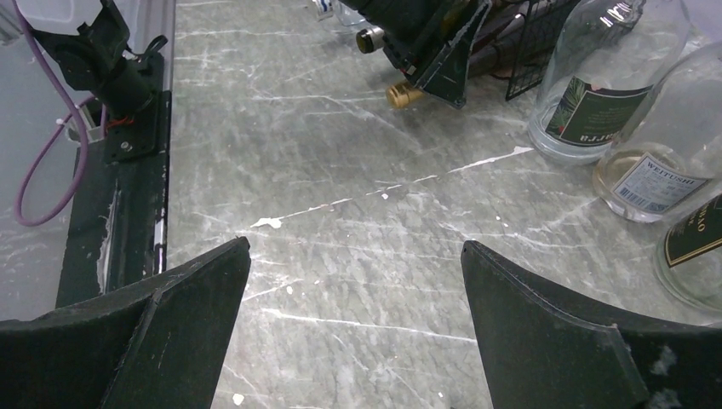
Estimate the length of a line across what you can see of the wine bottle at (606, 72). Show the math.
True size ≈ 8.9 cm
Edges: (559, 36), (641, 100)
Apparent size = √((641 − 559)² + (100 − 36)²) = 104 px
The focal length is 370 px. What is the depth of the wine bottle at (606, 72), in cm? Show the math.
Depth = focal length × true size ÷ apparent size = 370 × 8.9 ÷ 104 = 31.7 cm
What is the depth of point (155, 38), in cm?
56.7
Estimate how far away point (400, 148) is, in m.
0.441
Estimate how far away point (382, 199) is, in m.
0.412
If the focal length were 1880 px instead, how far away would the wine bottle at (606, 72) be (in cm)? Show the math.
Depth = focal length × true size ÷ apparent size = 1880 × 8.9 ÷ 104 = 160.9 cm
